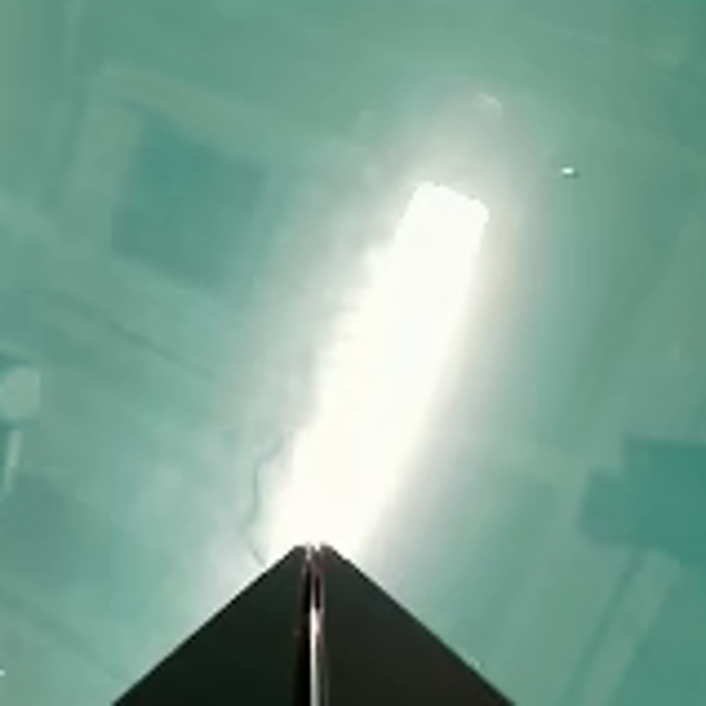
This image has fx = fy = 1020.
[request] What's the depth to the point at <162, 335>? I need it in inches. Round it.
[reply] Around 15 in.
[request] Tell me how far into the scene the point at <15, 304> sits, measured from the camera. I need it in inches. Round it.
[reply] 16 in.
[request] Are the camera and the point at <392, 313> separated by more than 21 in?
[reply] No
